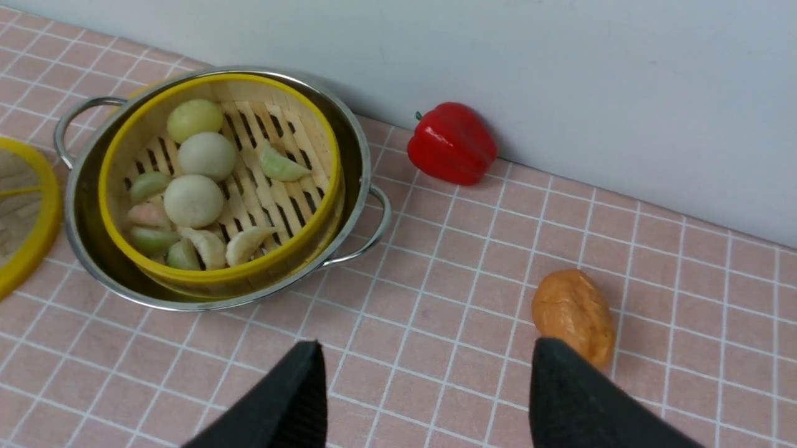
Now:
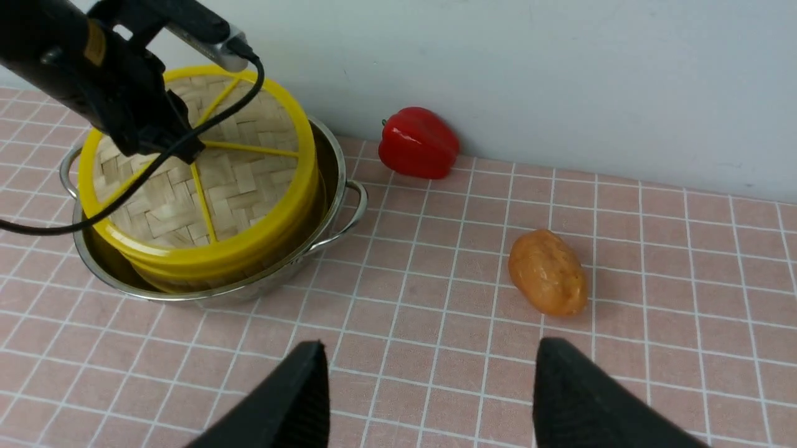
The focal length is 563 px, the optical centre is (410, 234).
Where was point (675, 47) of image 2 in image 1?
[761, 94]
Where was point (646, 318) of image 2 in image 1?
[667, 378]
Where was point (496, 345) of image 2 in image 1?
[507, 390]
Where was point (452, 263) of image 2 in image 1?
[471, 287]
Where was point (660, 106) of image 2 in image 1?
[726, 148]
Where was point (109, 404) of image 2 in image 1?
[89, 405]
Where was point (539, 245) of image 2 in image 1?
[570, 291]
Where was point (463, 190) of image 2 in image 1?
[493, 201]
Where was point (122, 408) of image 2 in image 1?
[103, 411]
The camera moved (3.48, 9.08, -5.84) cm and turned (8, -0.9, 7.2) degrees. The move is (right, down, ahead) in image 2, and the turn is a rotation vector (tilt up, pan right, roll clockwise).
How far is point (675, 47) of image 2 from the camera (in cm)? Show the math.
Same point in image 1: (761, 94)
Lens distortion: small
Corrected for the turn = (761, 94) rotated by (-8, 0.9, -7.2) degrees = (748, 132)
Disparity in y = 132 - 47 = 85 px
Pixels from centre = 132 - 234 = -102 px
Depth = (focal length * move down - pixels from centre * move ahead) / disparity = (563 * 9.08 - (-102) * (-5.84)) / 85 = (5112.04 - 595.68) / 85 = 4516.36 / 85 = 53.1 cm
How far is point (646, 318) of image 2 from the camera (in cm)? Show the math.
Same point in image 1: (667, 378)
Lens distortion: small
Corrected for the turn = (667, 378) rotated by (-8, 0.9, -7.2) degrees = (711, 430)
Disparity in y = 430 - 318 = 112 px
Pixels from centre = 430 - 234 = 196 px
Depth = (focal length * move down - pixels from centre * move ahead) / disparity = (563 * 9.08 - 196 * (-5.84)) / 112 = (5112.04 - (-1144.64)) / 112 = 6256.68 / 112 = 55.9 cm
